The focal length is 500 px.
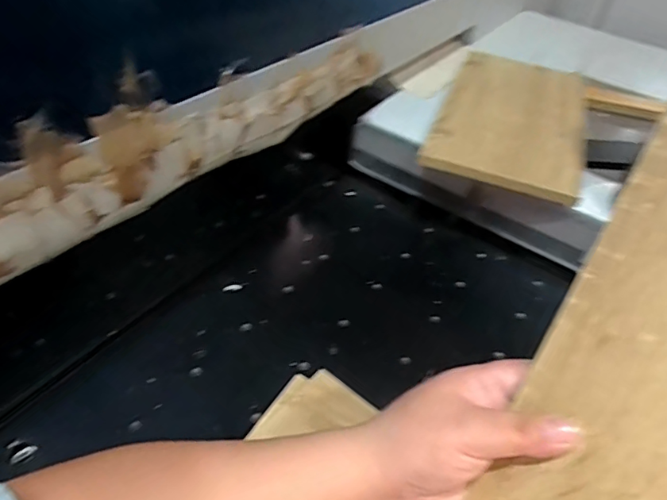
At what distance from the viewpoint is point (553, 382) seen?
0.838 feet

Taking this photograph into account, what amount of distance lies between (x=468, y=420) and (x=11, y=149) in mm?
344

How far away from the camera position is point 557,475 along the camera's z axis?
247mm

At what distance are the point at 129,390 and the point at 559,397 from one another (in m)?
0.410

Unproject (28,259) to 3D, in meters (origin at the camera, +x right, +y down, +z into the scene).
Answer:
(-0.238, 0.007, 0.387)

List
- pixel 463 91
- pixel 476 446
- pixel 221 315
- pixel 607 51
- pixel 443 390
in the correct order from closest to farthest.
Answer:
pixel 476 446, pixel 443 390, pixel 221 315, pixel 463 91, pixel 607 51

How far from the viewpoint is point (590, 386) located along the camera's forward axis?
244 mm

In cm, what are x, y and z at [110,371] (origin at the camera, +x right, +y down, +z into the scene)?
(-23.2, 12.7, 51.7)

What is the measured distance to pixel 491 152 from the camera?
2.052ft

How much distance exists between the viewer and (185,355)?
53.4 centimetres

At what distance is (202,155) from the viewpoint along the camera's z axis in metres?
0.490

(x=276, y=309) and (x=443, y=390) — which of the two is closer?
(x=443, y=390)

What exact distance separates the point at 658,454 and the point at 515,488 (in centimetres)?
7.0

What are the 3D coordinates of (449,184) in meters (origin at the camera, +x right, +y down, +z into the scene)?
(0.162, -0.092, 0.699)

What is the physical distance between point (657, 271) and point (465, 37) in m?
0.855

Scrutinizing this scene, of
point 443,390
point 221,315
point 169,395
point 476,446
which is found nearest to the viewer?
point 476,446

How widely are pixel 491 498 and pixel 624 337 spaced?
0.357ft

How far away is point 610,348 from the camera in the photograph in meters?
0.242

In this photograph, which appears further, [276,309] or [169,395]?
[276,309]

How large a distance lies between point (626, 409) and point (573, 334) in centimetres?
4.1

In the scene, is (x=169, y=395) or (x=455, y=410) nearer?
(x=455, y=410)

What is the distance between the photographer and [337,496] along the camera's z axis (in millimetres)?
256

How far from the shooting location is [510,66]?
802 millimetres
